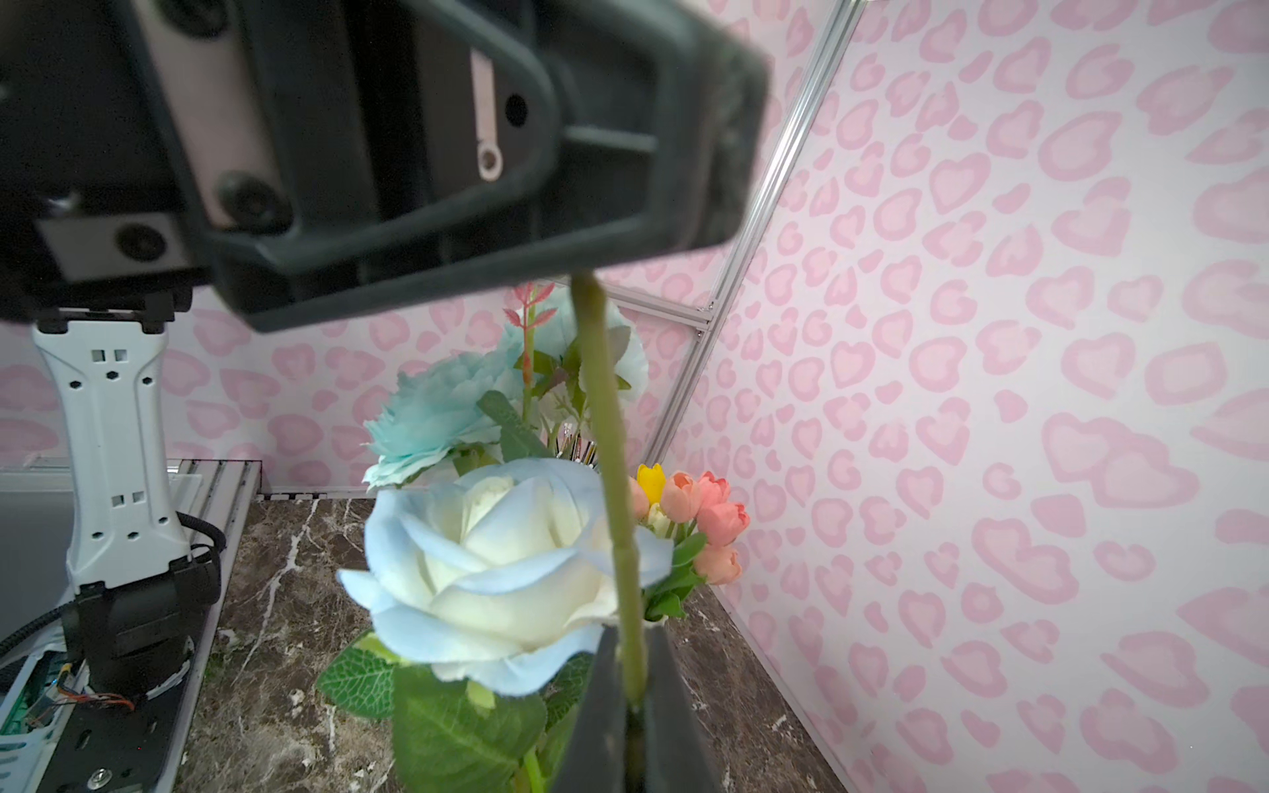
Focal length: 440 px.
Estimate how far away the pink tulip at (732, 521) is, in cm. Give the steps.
Actual span ~ 4.3 cm
Opposite edges: (701, 531), (749, 517)
Span in the image = sqrt((749 - 701)**2 + (531 - 517)**2) = 50 px
Distance = focal length * actual span / span in the image = 440 * 4.3 / 50 = 37.8 cm
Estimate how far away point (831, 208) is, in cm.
74.9
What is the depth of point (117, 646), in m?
0.37
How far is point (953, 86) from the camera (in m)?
0.61
